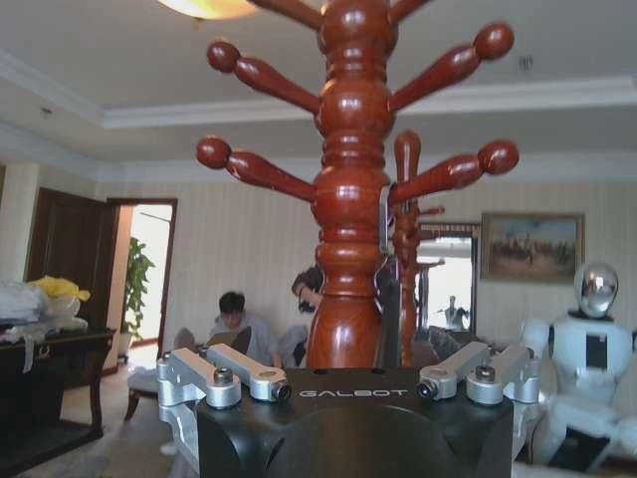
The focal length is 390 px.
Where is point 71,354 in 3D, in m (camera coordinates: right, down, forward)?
(-1.727, 0.759, 2.690)

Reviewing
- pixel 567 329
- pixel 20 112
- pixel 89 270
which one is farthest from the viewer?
pixel 89 270

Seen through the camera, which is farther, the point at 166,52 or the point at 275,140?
the point at 275,140

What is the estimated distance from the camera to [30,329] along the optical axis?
241.2 centimetres

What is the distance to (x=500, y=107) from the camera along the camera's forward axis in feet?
8.514

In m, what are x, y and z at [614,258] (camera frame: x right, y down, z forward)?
(2.418, 0.116, 3.202)

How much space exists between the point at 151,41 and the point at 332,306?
2.546m

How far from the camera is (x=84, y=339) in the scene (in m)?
2.757

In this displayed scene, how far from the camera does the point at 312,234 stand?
3860 mm

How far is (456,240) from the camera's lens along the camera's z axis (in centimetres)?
346.9

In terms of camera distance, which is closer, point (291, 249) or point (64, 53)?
point (64, 53)

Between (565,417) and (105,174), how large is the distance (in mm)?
4903

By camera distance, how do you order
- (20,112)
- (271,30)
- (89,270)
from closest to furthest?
1. (271,30)
2. (20,112)
3. (89,270)

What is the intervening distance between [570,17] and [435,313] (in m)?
2.317

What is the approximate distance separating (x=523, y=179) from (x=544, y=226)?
452 mm

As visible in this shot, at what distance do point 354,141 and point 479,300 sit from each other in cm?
336.1

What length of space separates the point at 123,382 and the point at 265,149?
3003 mm

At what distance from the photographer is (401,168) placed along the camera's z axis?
1271mm

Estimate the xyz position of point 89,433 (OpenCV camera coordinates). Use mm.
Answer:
(-1706, 1395, 2862)

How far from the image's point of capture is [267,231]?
4000 millimetres

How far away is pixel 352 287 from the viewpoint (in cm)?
37.6

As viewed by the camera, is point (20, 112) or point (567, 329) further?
point (20, 112)

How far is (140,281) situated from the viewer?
4843mm
